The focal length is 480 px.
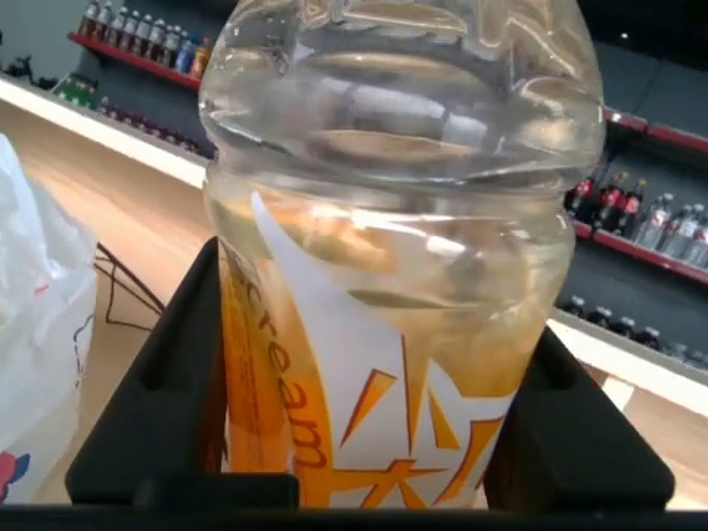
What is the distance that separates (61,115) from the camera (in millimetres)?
457

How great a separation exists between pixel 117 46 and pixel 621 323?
205.1cm

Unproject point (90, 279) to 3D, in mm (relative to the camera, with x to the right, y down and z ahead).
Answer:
(-152, 8, 263)

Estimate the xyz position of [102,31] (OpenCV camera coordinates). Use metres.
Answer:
(-0.958, -0.894, 1.728)

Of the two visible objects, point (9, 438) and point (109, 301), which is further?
point (109, 301)

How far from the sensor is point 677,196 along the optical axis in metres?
1.62

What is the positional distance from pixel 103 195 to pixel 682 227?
5.561 feet

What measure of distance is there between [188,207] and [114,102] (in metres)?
1.67

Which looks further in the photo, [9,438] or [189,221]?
[189,221]

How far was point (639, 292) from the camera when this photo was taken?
5.438 feet

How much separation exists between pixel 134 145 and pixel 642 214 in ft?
5.36

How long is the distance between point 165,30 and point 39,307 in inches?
71.86

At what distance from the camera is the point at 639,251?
1563 millimetres

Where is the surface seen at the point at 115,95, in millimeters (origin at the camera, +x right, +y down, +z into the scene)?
(-972, -697, 1860)

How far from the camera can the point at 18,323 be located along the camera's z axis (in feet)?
0.69

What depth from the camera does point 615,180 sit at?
63.63 inches

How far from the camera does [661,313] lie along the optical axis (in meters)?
1.66

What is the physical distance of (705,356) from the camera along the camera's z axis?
1673mm

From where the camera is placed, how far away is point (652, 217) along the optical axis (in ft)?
5.25
